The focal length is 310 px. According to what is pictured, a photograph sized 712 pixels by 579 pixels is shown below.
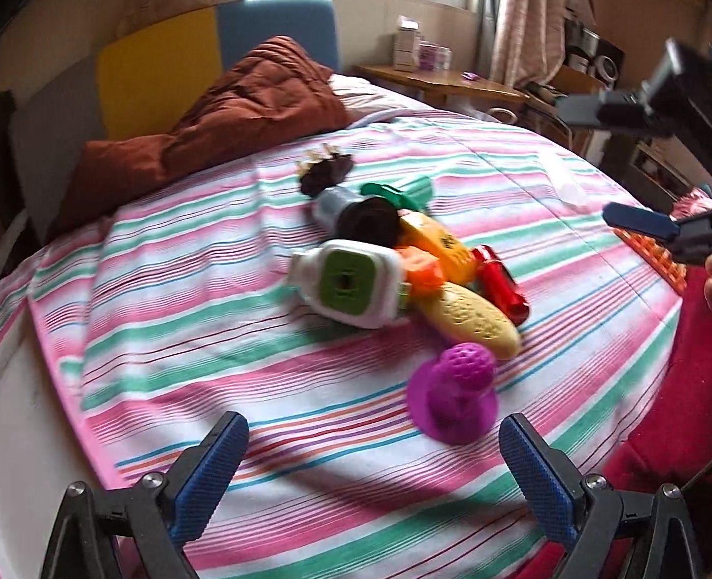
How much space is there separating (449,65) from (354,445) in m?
1.68

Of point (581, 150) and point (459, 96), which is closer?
point (459, 96)

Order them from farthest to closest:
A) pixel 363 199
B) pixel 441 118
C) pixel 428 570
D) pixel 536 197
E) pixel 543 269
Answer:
1. pixel 441 118
2. pixel 536 197
3. pixel 543 269
4. pixel 363 199
5. pixel 428 570

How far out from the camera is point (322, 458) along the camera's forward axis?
137 millimetres

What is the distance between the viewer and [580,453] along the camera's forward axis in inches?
5.26

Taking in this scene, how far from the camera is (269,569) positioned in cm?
9.8

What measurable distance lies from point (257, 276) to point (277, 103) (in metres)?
0.35

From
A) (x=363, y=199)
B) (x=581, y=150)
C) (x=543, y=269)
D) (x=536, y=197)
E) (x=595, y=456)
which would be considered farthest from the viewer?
(x=581, y=150)

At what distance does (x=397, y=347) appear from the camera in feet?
0.63

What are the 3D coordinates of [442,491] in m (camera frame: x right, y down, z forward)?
(0.041, 0.096, 0.122)

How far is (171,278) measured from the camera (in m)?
0.24

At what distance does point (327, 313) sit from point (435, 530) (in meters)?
0.14

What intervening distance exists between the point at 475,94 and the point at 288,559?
116.4 centimetres

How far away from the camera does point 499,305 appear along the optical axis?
19.9cm

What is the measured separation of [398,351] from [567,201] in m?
0.36

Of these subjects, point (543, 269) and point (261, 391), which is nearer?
point (261, 391)

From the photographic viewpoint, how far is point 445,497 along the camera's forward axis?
0.396 ft

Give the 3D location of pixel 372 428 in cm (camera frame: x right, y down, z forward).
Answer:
(0.8, 7.4, 15.5)

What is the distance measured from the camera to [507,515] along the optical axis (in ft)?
0.38

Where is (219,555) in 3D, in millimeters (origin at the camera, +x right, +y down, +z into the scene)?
(-71, 128, 100)

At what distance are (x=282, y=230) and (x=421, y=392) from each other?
0.19 m

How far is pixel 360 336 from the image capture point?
0.20 metres

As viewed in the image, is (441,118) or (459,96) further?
(459,96)
